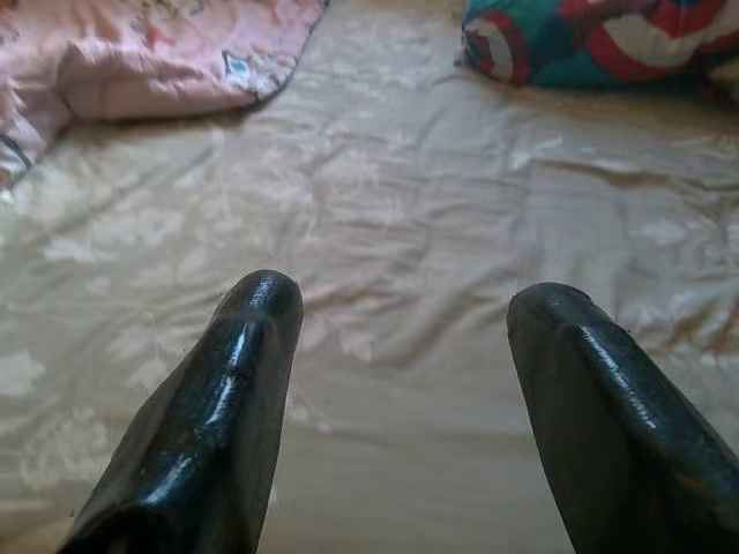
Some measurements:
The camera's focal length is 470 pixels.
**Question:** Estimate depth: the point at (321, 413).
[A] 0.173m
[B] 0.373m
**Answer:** [B]

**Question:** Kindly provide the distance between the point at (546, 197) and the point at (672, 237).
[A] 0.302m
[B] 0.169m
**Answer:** [B]

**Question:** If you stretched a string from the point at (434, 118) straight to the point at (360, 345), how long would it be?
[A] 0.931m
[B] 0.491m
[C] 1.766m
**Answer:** [B]

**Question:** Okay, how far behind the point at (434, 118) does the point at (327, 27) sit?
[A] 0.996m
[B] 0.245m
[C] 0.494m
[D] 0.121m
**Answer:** [B]

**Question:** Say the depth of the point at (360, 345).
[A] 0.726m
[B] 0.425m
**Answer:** [B]

